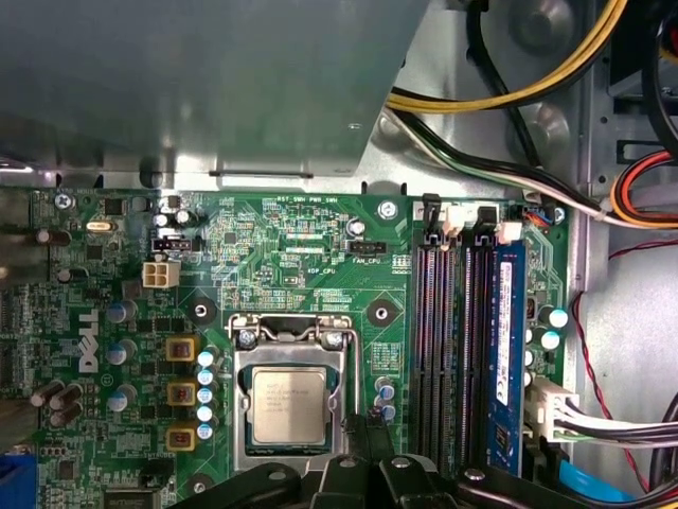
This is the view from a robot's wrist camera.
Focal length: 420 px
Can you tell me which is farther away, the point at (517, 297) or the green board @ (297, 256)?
The green board @ (297, 256).
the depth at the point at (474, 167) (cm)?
Approximately 17.1 centimeters.
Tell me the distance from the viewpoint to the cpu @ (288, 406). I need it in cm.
Approximately 16.9 centimeters.
